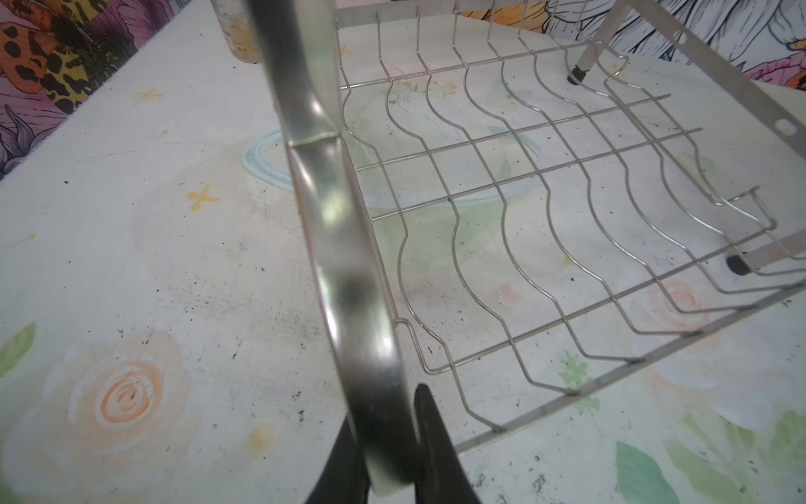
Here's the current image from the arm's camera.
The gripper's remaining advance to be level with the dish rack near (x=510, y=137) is 22.3 centimeters.
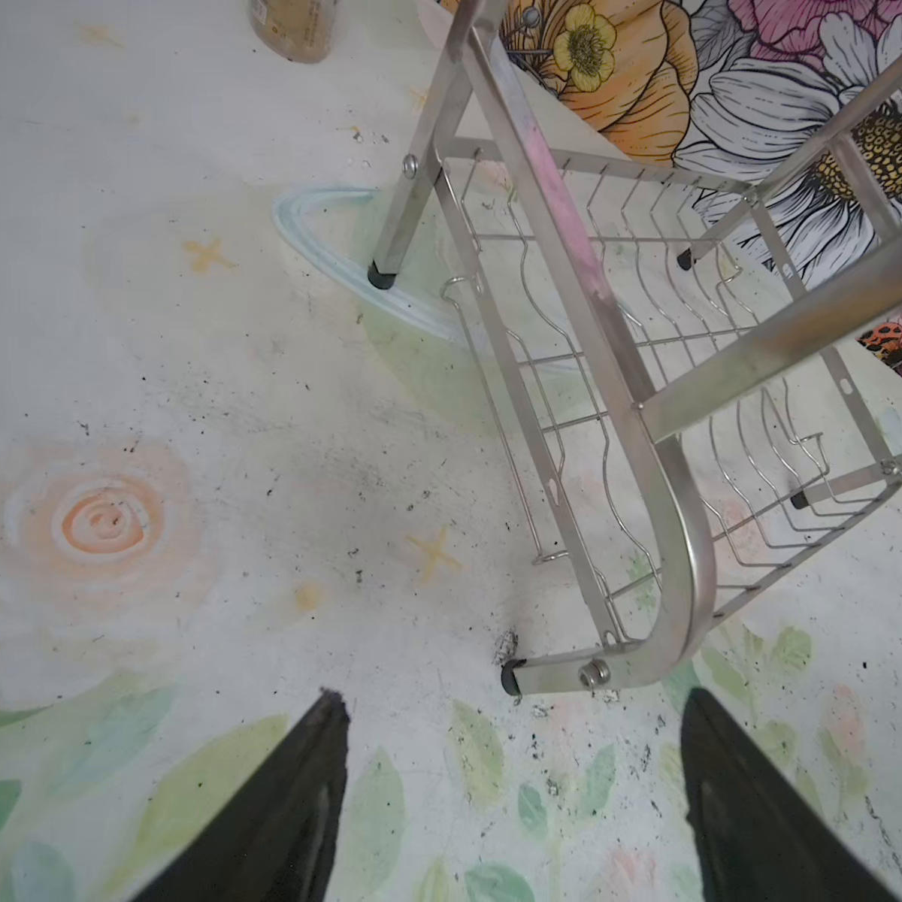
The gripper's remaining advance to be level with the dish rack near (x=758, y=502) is 27.6 centimeters.
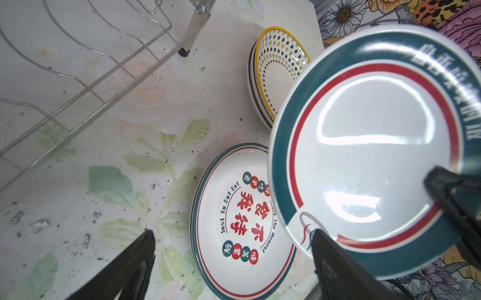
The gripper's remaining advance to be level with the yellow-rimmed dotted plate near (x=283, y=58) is 32.8 centimeters.
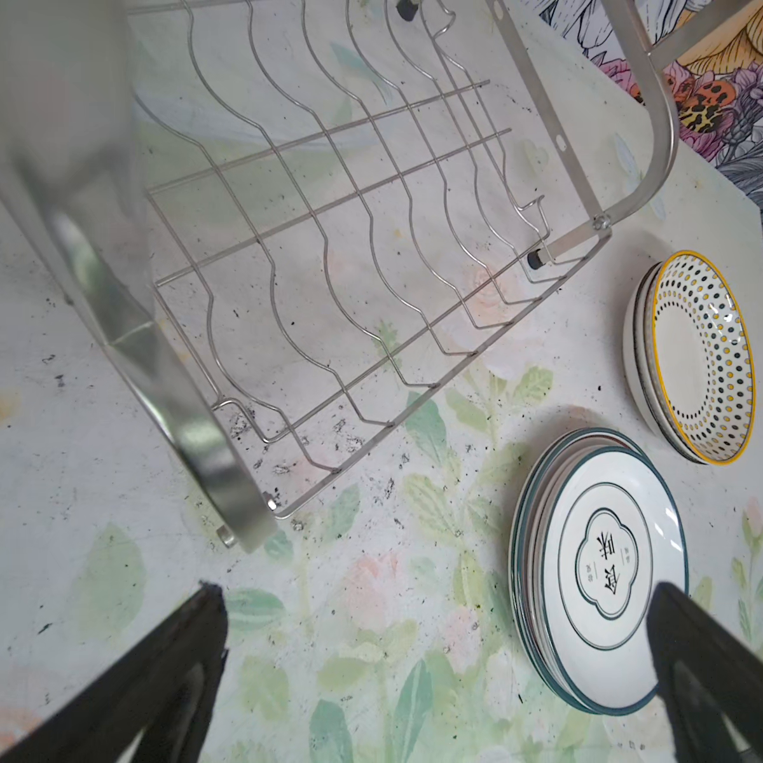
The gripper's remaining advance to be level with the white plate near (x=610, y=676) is 12.7 centimeters.
